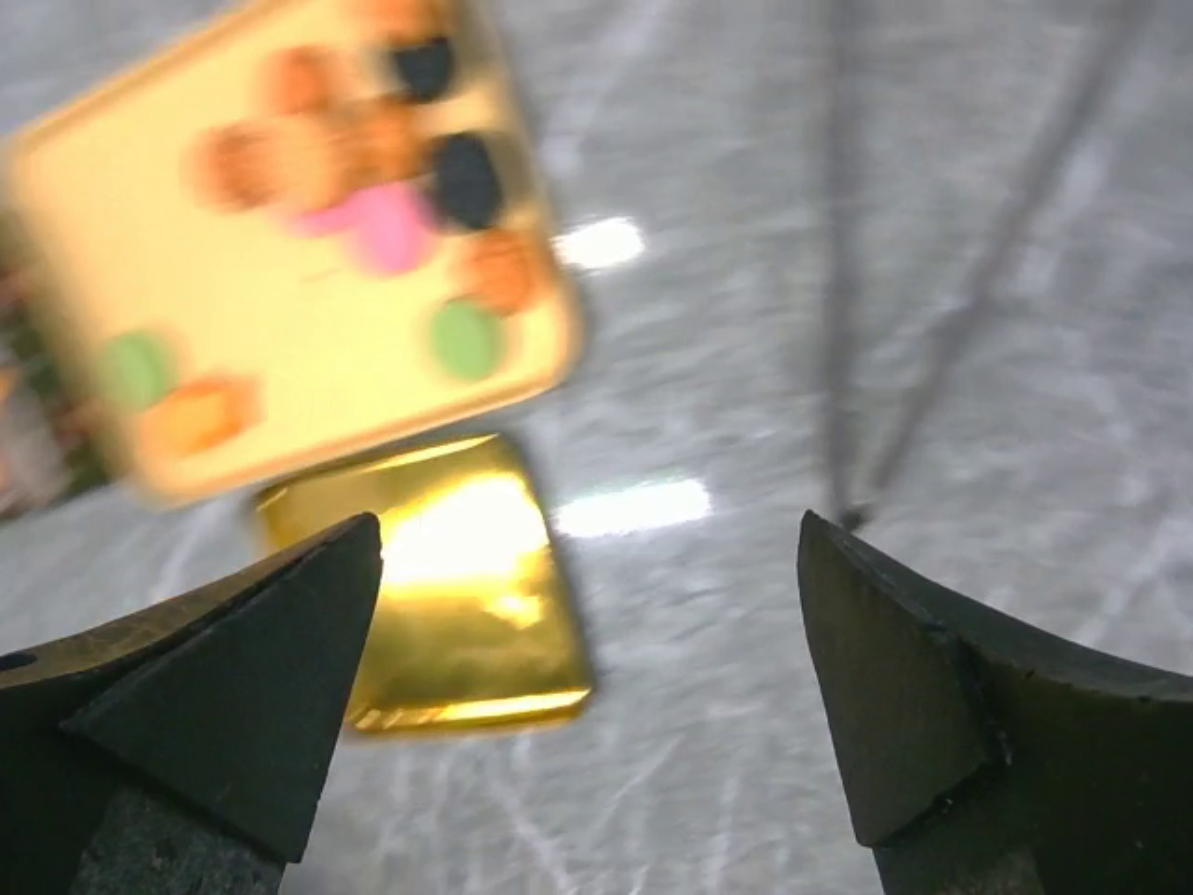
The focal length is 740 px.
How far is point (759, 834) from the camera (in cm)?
42.2
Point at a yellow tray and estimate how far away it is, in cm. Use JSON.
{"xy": [474, 644], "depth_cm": 43.4}
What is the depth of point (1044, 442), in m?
0.33
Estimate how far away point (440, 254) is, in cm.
37.0
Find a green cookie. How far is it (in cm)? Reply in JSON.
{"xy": [466, 334], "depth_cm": 37.0}
